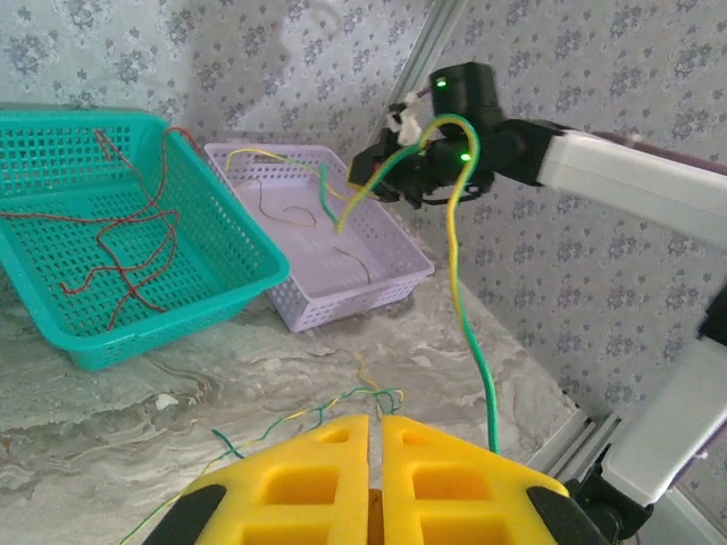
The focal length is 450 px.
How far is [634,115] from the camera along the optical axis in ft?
2.246

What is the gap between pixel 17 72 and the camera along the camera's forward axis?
532 millimetres

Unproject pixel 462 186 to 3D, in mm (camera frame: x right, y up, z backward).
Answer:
(105, 96, -497)

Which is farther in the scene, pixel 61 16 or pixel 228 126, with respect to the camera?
pixel 228 126

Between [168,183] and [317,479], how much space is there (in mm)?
655

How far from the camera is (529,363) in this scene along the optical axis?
788mm

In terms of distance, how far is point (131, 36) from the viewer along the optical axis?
0.577 meters

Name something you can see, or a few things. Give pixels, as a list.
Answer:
- thick green-yellow cable (454, 285)

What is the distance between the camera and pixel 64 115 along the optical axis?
1.843 feet

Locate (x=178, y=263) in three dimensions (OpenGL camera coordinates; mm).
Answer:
(-259, 13, -604)

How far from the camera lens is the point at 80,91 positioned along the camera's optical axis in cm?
58.7

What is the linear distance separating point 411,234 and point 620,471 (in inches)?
22.95

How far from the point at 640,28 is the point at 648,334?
18.69 inches

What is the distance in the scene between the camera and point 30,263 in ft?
1.680

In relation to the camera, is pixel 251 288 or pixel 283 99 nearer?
pixel 251 288

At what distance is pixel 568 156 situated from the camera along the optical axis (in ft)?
1.373

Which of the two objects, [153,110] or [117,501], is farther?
[153,110]

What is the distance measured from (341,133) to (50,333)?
0.718 m
